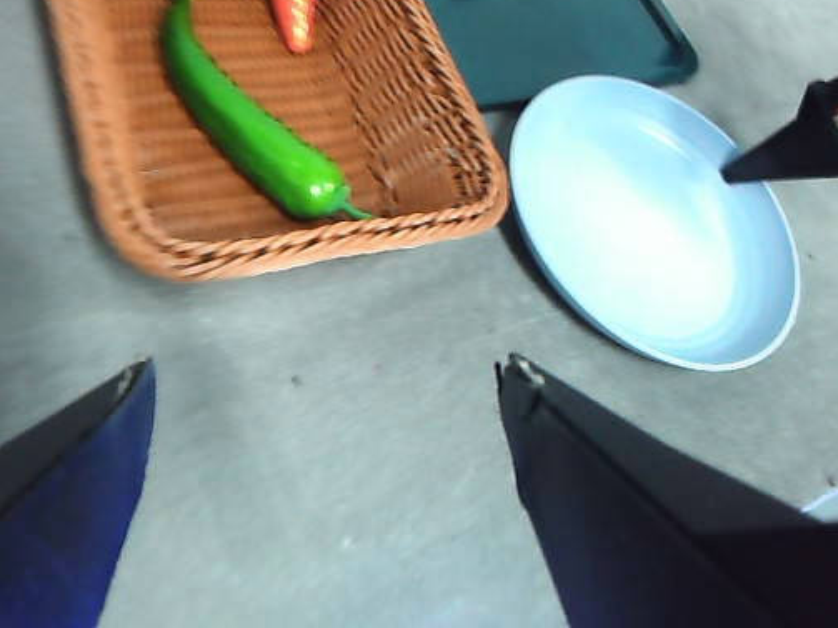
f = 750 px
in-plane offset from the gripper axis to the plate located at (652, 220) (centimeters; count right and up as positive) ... [20.3, -9.1]
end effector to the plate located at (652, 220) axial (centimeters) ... 33.7
